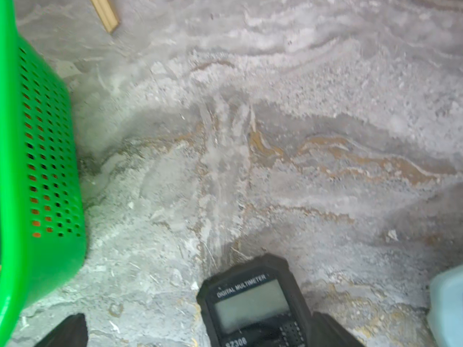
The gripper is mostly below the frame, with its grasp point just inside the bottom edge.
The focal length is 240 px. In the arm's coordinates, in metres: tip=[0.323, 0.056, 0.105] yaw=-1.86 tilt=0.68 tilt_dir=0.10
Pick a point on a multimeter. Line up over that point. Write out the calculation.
Multimeter: pixel (253, 310)
Going straight down, the gripper lands at: (231, 291)
Error right in the picture: about 0.013 m
Error up in the picture: about -0.010 m
Picture right, in the arm's axes = (cos(yaw), sin(yaw)) = (cos(-1.86), sin(-1.86)) = (-0.285, -0.958)
Picture up, in the arm's axes = (-sin(yaw), cos(yaw)) = (0.958, -0.285)
Move = error right * picture right + error up * picture up = 0.013 * (-0.285, -0.958) + (-0.010) * (0.958, -0.285) = (-0.013, -0.010) m
New position = tip + move = (0.323, 0.056) + (-0.013, -0.010) = (0.310, 0.046) m
Distance to move = sqrt((-0.013)^2 + (-0.010)^2) = 0.016 m
Already lined up (within 0.02 m)? 0.016 < 0.02, so yes
